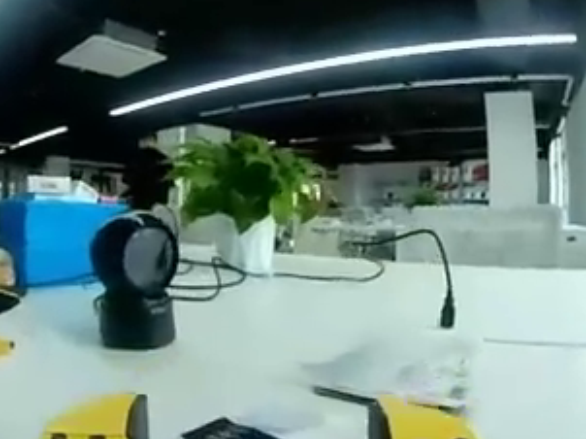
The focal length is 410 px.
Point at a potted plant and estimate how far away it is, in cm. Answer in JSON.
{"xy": [249, 181], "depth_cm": 86.1}
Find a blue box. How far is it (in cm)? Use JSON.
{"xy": [43, 232], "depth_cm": 60.1}
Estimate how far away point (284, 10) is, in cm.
341.6
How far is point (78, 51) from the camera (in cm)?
371.3
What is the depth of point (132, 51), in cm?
380.0
